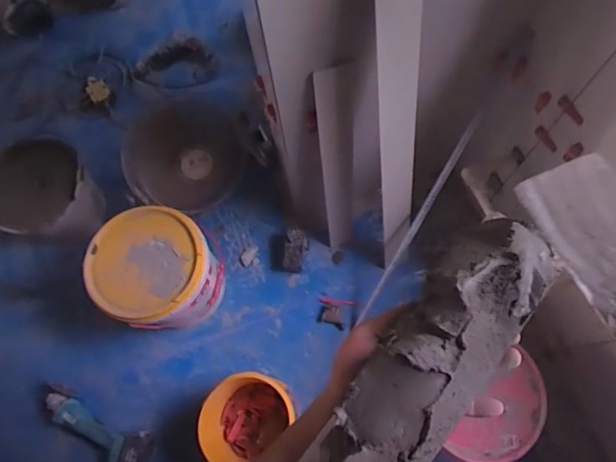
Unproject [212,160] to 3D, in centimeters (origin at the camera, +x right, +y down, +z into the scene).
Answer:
(-29.1, -21.8, 140.2)

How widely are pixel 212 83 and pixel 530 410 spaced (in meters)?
1.460

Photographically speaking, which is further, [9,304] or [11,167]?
[9,304]

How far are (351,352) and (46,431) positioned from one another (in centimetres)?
133.7

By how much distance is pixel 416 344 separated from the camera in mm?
363

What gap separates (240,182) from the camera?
1.520 meters

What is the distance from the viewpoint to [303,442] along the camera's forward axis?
1.331 ft

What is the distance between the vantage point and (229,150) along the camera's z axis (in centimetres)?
141.7

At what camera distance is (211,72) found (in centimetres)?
183.1

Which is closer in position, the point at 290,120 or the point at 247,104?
the point at 290,120

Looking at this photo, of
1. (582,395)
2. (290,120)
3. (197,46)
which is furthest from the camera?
(197,46)

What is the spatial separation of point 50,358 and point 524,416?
1351 millimetres

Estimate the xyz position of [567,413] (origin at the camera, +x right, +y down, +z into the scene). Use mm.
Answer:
(802, 564, 1345)

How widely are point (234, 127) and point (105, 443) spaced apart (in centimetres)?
99.7

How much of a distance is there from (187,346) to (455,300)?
1.241 m

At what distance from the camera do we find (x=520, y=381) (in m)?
1.037

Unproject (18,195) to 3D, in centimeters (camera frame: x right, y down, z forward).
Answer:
(-84.6, -10.3, 136.6)

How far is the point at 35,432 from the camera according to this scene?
53.45 inches

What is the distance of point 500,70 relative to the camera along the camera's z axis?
1123mm

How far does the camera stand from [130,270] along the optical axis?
1205 mm

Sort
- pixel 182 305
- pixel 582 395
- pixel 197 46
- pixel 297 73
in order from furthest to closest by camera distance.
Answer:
pixel 197 46, pixel 582 395, pixel 182 305, pixel 297 73

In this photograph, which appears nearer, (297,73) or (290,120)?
(297,73)

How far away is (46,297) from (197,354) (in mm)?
517
